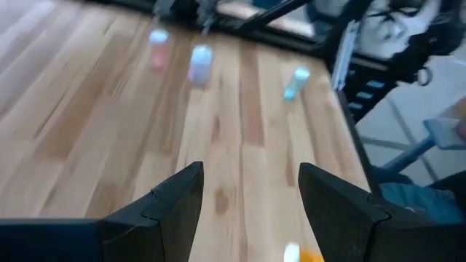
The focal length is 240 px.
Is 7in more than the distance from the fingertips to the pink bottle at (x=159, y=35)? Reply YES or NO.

NO

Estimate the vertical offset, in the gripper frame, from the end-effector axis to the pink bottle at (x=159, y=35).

up: 2.9in

